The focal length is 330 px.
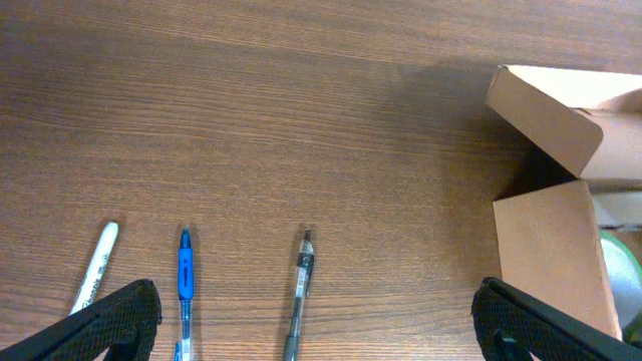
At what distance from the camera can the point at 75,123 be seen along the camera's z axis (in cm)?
29.0

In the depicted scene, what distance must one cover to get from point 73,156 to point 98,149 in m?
0.02

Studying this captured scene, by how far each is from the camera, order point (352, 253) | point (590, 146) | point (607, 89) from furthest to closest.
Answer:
point (607, 89) → point (352, 253) → point (590, 146)

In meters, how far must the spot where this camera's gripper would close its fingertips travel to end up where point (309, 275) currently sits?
0.20

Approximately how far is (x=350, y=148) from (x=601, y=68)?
0.34m

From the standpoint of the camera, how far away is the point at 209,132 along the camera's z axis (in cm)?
30.5

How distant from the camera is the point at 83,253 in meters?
0.27

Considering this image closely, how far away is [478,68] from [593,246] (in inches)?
8.92

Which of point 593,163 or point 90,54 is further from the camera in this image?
point 90,54

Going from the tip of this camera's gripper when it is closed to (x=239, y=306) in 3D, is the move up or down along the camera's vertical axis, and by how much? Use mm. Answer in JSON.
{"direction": "down", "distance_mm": 72}

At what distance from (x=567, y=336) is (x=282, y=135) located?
27.8cm

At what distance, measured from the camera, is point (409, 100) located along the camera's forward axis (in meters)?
0.35

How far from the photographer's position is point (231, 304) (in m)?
0.27

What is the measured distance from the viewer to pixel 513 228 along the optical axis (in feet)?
1.00

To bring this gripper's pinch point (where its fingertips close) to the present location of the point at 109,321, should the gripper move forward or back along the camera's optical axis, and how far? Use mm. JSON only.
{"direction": "back", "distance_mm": 22}

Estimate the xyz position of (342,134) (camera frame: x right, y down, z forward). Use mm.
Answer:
(20, -46, 325)

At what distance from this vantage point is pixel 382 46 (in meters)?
0.36

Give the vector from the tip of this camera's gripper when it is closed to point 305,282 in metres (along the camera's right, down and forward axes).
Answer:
(-0.013, 0.053, 0.185)

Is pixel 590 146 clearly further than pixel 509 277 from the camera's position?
No

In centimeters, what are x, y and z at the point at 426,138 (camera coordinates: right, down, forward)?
(10.9, -4.4, 33.8)

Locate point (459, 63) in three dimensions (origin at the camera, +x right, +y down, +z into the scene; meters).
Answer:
(0.157, -0.134, 0.368)

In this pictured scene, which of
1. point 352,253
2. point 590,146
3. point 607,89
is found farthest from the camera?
point 607,89

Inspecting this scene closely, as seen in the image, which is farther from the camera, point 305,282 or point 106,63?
point 106,63

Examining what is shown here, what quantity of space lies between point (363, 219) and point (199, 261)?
5.93 inches

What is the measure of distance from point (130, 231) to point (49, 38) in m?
0.20

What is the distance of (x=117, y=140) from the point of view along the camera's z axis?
292 millimetres

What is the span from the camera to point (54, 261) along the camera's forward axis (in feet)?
0.85
